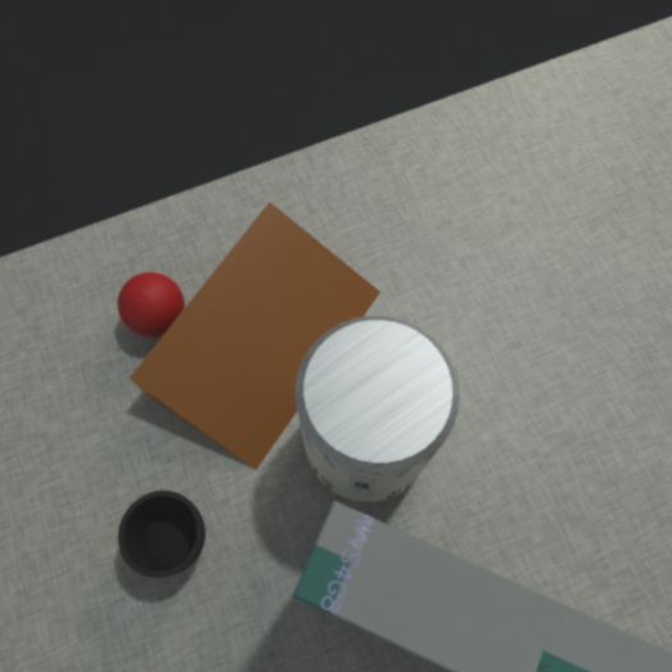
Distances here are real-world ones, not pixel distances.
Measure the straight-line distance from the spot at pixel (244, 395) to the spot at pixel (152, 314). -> Approx. 0.073 m.
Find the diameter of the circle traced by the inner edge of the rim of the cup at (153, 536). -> Approx. 0.039 m.
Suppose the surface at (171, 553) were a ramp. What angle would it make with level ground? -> Approx. 0 deg.
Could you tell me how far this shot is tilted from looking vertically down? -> Approx. 21 deg.
